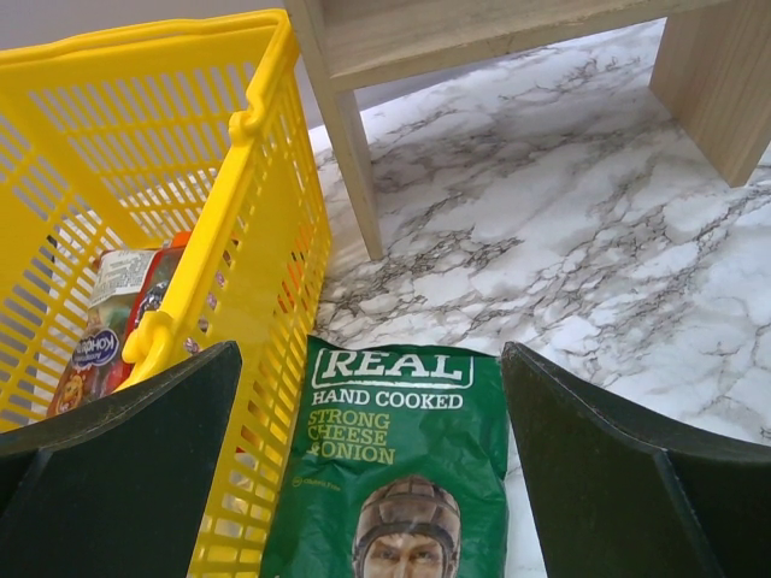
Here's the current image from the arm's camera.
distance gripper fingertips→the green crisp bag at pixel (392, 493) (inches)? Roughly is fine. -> About 9 inches.
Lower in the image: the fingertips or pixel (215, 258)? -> The fingertips.
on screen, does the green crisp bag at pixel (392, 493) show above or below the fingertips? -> Below.
